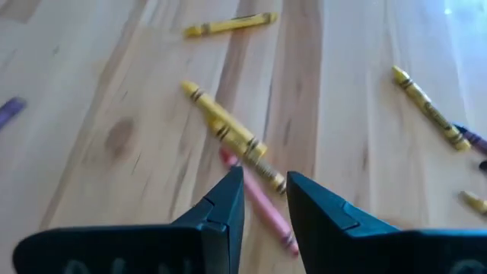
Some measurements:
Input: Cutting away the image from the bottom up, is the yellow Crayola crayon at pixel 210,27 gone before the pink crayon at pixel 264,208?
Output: no
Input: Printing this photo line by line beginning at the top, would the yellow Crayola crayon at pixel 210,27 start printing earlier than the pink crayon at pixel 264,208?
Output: yes
